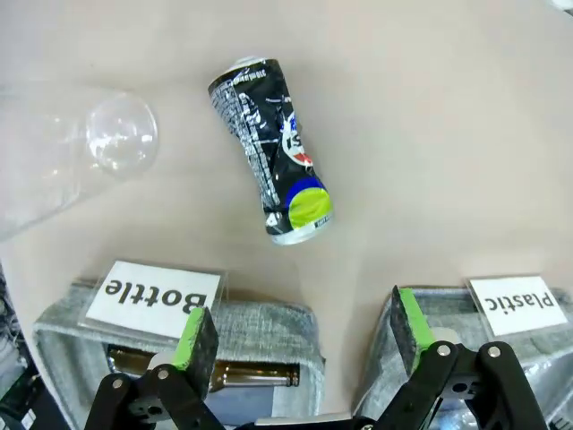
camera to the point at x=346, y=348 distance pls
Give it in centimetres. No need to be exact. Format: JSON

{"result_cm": 32}

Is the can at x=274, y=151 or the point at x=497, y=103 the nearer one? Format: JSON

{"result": "can at x=274, y=151"}

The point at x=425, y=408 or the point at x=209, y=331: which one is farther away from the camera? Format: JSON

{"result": "point at x=209, y=331"}

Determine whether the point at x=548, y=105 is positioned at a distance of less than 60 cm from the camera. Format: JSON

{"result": true}

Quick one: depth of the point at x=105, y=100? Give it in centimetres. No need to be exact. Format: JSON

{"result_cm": 25}

